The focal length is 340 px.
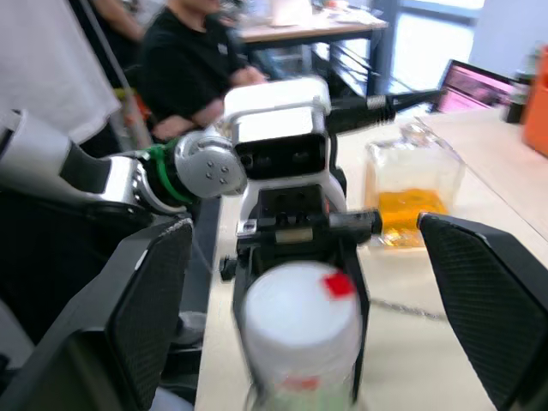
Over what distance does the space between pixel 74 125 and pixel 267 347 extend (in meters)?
0.611

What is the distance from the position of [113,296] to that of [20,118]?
27.7 cm

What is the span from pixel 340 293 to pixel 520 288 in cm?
5.7

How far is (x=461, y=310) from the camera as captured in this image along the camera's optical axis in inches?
3.18

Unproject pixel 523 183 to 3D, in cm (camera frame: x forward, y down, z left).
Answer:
(47.0, -3.1, -35.0)

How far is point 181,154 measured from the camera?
275 millimetres

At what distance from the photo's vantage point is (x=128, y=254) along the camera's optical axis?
73 mm

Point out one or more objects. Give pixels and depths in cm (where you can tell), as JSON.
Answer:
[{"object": "table", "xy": [420, 299]}, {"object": "cap", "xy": [300, 312], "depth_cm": 10.7}, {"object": "square bottle", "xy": [412, 193], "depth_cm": 35.1}]

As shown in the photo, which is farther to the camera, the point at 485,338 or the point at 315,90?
the point at 315,90

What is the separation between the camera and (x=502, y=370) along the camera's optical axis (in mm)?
68

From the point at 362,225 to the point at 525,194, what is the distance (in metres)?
0.410

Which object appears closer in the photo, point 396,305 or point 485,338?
point 485,338

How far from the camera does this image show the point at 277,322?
0.105 meters

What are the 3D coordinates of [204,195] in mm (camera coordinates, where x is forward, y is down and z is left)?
(289, -9, 60)

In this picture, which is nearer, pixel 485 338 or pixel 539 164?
pixel 485 338

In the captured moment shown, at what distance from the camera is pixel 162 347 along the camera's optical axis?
0.241 feet

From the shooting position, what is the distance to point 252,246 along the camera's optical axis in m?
0.168

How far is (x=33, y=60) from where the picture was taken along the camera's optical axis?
0.510 m
